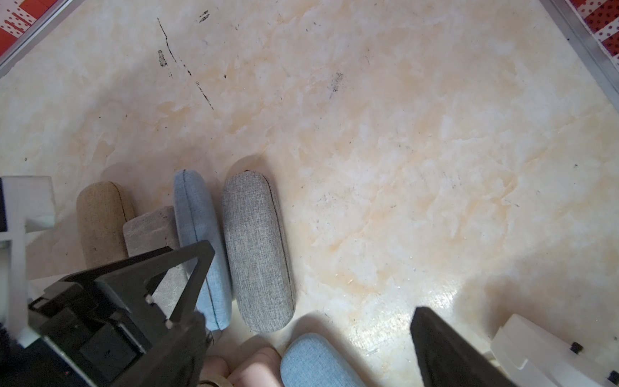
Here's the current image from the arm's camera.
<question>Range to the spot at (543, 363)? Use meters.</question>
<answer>0.173 m</answer>
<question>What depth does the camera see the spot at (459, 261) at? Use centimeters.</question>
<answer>24.7 cm</answer>
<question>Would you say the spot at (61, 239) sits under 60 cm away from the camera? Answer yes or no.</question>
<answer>yes</answer>
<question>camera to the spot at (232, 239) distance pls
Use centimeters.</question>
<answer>25.7 cm</answer>
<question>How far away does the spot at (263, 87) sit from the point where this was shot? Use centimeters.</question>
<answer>29.3 cm</answer>
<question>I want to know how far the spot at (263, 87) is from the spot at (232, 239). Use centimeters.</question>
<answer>17.2 cm</answer>
